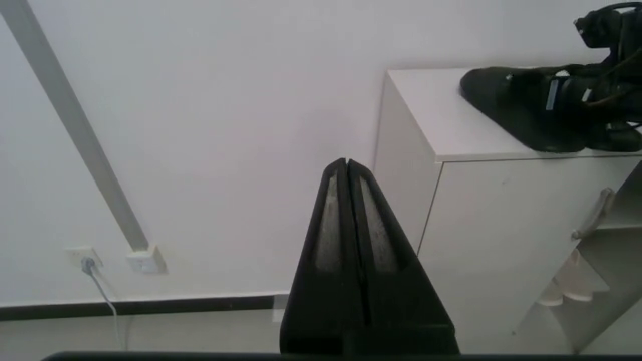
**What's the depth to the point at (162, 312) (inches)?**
35.2 in.

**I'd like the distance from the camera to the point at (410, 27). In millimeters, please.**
506 mm.

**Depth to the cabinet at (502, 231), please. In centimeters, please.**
41.0 cm.

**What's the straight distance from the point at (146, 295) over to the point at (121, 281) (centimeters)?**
7.7 cm.

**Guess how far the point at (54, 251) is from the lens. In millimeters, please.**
738 mm.

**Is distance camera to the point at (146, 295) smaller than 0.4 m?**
No.

